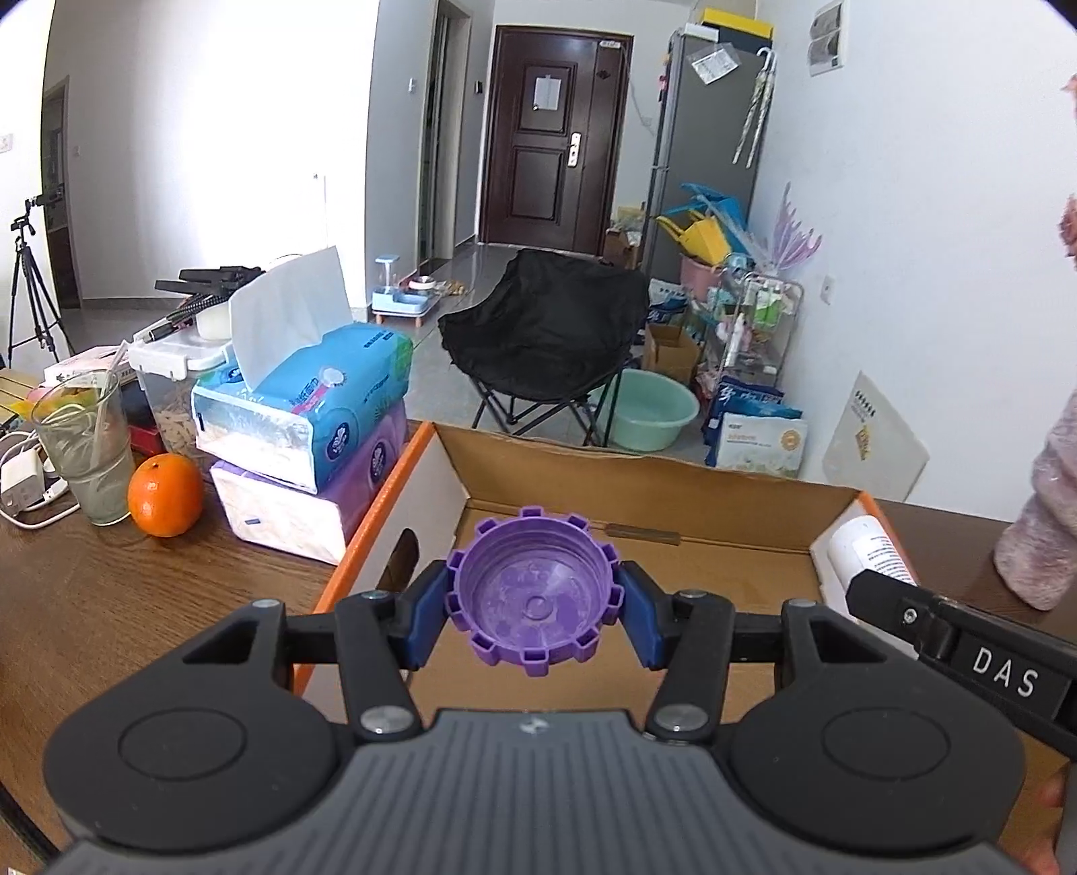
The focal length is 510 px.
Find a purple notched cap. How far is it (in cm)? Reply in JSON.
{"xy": [532, 593], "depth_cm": 14.8}
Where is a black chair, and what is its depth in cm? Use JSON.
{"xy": [546, 344], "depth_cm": 152.1}
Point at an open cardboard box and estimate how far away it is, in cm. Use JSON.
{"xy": [647, 472], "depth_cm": 33.6}
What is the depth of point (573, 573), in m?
0.150
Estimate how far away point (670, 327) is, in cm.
219.8
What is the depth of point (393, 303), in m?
2.536
